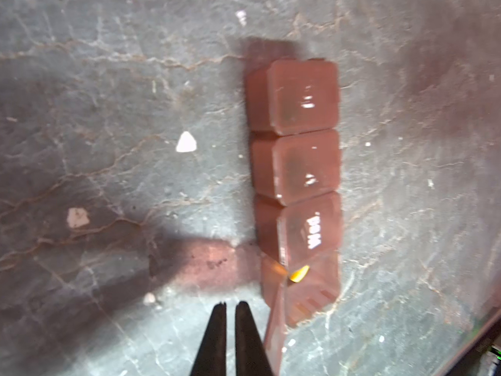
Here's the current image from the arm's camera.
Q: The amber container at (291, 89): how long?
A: About 4.3cm
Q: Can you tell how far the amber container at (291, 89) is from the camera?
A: About 10.7cm
